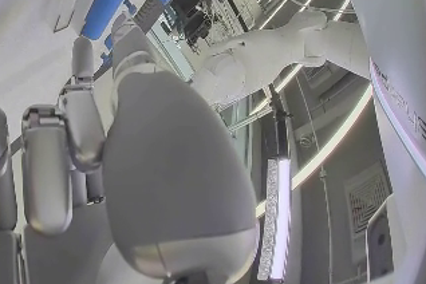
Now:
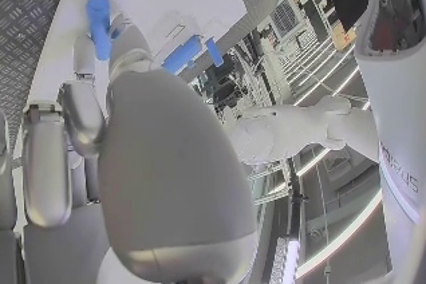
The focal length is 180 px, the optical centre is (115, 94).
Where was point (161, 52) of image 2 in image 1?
[76, 12]
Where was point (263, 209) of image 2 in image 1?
[250, 130]
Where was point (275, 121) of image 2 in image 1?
[245, 52]
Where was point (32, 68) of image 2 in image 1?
out of view
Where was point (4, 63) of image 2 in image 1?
out of view
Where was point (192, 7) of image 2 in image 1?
out of view
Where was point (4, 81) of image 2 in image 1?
out of view
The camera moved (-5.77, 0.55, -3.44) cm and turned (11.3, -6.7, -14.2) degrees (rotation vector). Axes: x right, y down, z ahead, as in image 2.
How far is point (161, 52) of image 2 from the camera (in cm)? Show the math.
Same point in image 1: (76, 12)
Lens distortion: too large to triangulate
Estimated depth ≈ 20.2 cm
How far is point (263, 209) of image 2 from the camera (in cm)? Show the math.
Same point in image 1: (250, 130)
Lens distortion: too large to triangulate
Estimated depth ≈ 150.1 cm
